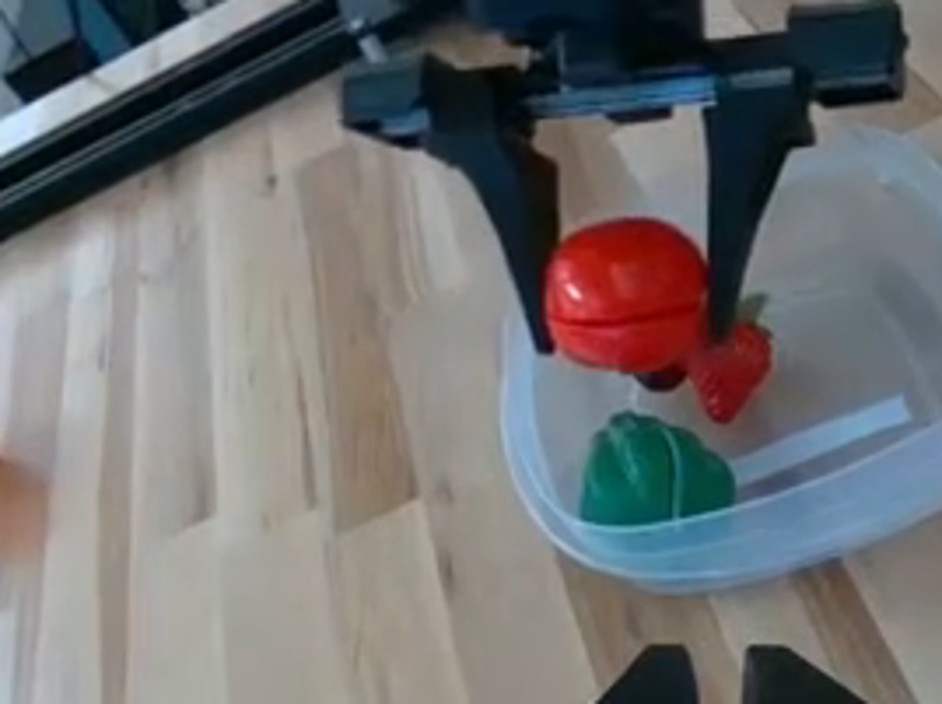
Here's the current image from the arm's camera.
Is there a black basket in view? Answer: No.
Does this frame include the tomato? Answer: Yes.
